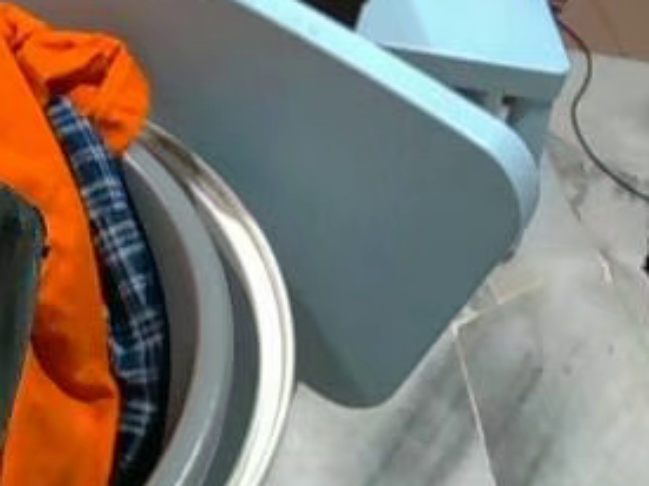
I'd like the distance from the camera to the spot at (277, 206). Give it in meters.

0.488 m

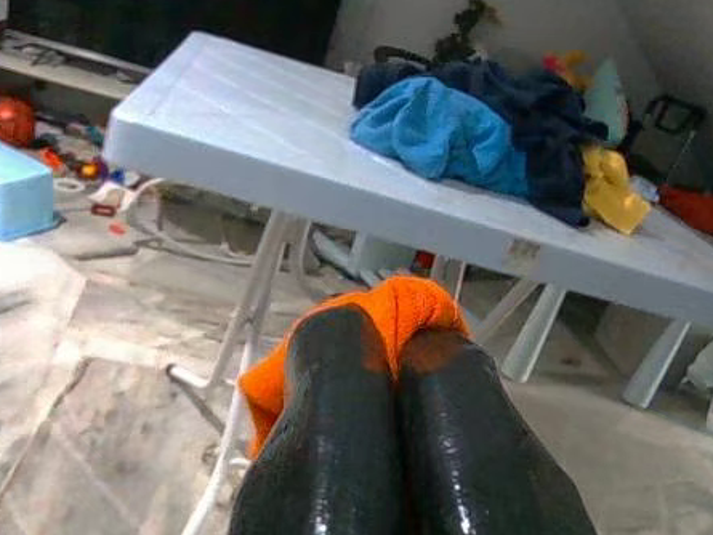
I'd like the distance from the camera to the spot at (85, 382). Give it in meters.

1.330 m

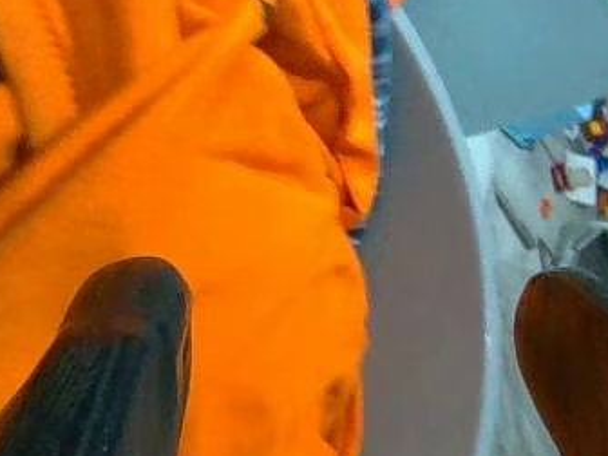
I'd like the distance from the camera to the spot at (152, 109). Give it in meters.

0.174 m

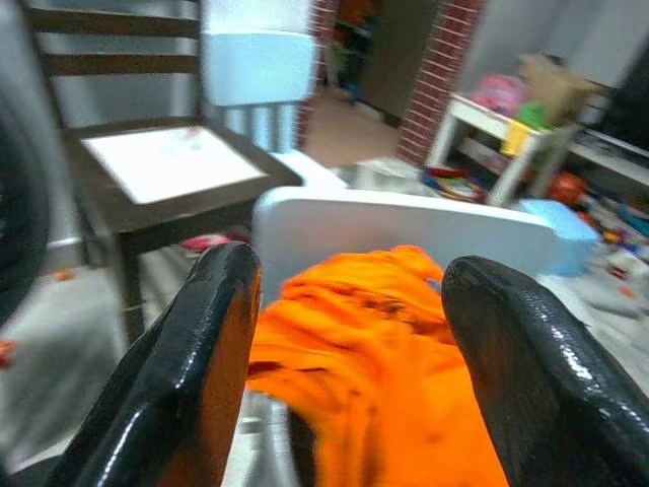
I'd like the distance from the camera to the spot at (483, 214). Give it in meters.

0.483 m

